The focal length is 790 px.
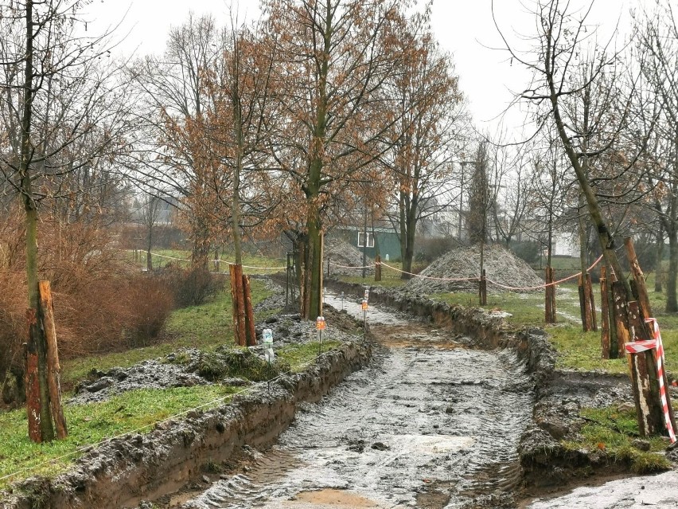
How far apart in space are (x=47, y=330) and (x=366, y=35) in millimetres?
14029

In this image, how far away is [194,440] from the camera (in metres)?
8.73

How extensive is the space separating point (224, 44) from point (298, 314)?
7.39 meters

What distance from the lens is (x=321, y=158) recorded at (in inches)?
768

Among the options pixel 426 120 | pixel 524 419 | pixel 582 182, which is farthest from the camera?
pixel 426 120

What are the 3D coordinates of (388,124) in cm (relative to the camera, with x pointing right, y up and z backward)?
(126, 328, -2005)

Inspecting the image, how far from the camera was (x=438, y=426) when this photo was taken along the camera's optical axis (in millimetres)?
11039

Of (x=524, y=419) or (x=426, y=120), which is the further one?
(x=426, y=120)

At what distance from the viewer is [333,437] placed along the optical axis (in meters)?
10.6

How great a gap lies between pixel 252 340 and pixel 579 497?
9445mm

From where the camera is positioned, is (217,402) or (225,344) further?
(225,344)

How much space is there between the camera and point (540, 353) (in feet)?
49.3

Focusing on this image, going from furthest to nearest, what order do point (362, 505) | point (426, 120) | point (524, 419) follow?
point (426, 120), point (524, 419), point (362, 505)

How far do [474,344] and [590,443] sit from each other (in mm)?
12400

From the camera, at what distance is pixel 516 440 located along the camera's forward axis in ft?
33.7

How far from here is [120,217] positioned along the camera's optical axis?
3162cm

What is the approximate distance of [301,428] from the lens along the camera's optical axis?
11.4 meters

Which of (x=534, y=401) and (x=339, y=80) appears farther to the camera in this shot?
(x=339, y=80)

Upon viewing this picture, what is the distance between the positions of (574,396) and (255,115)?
9.48 metres

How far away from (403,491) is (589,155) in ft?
16.1

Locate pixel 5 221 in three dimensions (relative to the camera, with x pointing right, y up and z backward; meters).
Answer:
(-6.60, 0.66, -15.73)

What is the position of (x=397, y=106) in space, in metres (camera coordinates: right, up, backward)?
(1.55, 3.91, -20.97)

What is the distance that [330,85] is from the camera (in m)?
19.9
